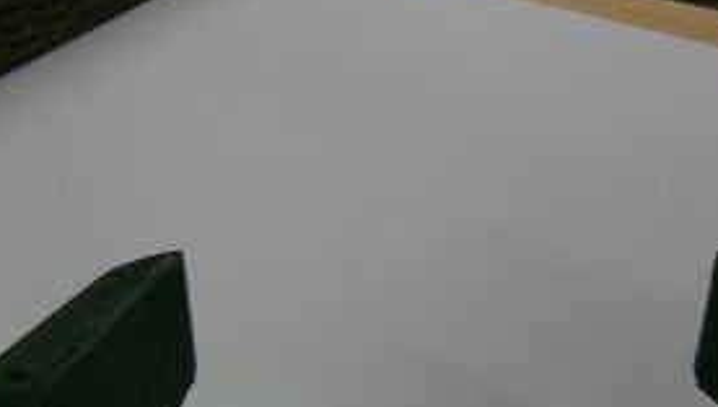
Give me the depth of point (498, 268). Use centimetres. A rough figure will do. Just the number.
25
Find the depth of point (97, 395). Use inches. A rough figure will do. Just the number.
3
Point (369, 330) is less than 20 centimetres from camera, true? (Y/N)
N
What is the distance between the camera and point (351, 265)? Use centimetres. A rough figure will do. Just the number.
26
